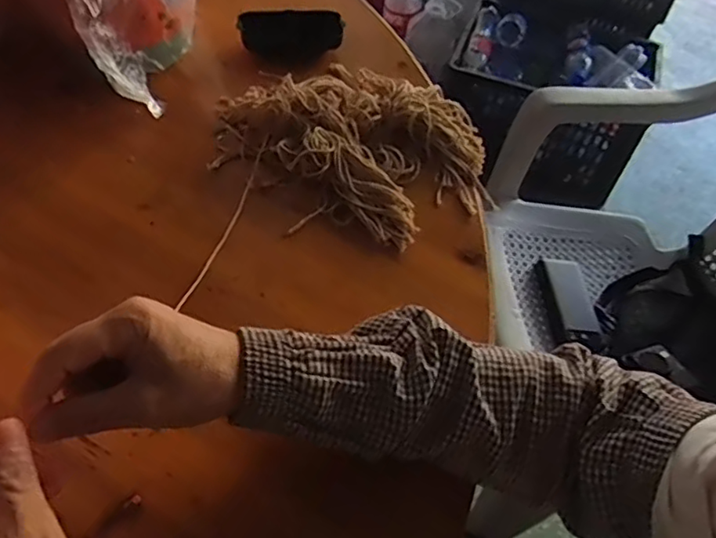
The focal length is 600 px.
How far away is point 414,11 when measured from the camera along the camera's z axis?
171.5cm

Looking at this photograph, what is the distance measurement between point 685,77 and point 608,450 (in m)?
2.16

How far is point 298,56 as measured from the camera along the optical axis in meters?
0.65

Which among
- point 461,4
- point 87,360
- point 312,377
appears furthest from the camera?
point 461,4

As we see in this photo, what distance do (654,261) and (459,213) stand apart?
0.61 m

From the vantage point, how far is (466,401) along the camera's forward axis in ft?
1.14

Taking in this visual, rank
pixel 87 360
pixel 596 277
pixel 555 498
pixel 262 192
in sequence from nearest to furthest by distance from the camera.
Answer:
pixel 87 360 → pixel 555 498 → pixel 262 192 → pixel 596 277

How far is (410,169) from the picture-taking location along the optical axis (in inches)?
21.74

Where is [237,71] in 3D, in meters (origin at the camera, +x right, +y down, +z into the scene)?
(-0.126, -0.206, 0.628)

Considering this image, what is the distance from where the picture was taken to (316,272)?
1.578ft

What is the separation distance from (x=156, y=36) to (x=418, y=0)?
1.27 m

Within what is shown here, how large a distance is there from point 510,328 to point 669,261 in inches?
12.64

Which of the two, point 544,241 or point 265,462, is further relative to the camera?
point 544,241

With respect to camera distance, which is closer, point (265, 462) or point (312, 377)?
point (312, 377)

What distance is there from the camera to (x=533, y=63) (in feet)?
5.03

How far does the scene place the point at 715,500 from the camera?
0.28 meters

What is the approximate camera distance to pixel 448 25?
5.262 feet

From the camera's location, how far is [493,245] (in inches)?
37.96

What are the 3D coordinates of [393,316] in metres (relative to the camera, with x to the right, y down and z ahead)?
(0.024, 0.032, 0.400)

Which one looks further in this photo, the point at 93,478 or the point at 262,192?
the point at 262,192

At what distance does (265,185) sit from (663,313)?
71.1 centimetres

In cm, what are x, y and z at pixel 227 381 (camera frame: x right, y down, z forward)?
(-6.8, 5.8, 31.2)

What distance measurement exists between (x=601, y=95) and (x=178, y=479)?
80.0 centimetres
